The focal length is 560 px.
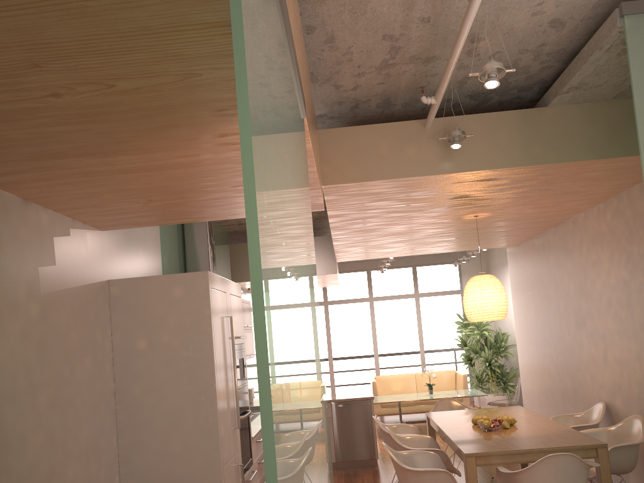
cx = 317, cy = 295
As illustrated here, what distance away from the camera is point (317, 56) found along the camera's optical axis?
327 centimetres

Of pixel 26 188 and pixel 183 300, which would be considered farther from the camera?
pixel 183 300

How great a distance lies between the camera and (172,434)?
3.86 metres

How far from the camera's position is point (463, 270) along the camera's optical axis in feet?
40.6

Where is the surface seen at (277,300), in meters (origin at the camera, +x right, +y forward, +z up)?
(-0.06, 0.78, -0.01)

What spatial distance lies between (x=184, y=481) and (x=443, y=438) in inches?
95.7

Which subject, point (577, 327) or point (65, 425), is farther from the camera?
point (577, 327)

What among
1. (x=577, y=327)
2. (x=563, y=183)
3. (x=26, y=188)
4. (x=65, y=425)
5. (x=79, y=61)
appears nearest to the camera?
(x=79, y=61)

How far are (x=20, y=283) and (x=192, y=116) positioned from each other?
147cm

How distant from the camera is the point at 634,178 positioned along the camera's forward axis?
4397 millimetres

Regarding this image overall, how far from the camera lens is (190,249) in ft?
18.9

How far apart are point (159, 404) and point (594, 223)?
4.39 meters

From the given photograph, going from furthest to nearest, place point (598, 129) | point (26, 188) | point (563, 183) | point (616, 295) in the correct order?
point (616, 295), point (563, 183), point (598, 129), point (26, 188)

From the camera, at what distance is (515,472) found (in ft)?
12.5

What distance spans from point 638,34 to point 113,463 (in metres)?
3.99

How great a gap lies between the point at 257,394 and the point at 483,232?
5.08m

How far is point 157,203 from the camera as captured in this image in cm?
329

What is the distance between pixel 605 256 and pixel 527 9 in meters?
3.05

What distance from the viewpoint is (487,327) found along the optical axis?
1052cm

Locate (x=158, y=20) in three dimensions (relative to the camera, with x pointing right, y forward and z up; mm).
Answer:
(-417, 1449, 718)

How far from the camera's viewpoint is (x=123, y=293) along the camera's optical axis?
394 centimetres

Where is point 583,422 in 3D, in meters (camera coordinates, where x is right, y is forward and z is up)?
(2.74, 5.74, -1.32)

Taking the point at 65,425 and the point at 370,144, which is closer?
the point at 65,425
